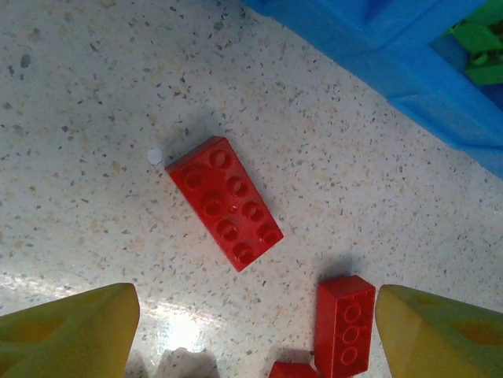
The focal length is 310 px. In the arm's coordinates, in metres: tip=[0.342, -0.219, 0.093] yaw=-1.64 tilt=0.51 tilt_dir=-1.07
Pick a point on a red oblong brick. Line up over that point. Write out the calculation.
Red oblong brick: at (225, 202)
Going straight down, the gripper lands at: (192, 224)
Gap right in the image: about 0.012 m
Gap up in the image: about 0.016 m
Image right, in the arm's axes = (cos(yaw), sin(yaw)) = (cos(-1.64), sin(-1.64)) = (-0.069, -0.998)
Image up, in the arm's axes = (-sin(yaw), cos(yaw)) = (0.998, -0.069)
Move = gap right * image right + gap up * image up = 0.012 * (-0.069, -0.998) + 0.016 * (0.998, -0.069) = (0.015, -0.013) m
New position = tip + move = (0.342, -0.219) + (0.015, -0.013) = (0.357, -0.232) m
Length of the move = sqrt(0.015^2 + (-0.013)^2) = 0.01985 m
Lined up before moving (within 0.02 m)? 0.01985 < 0.02, so yes
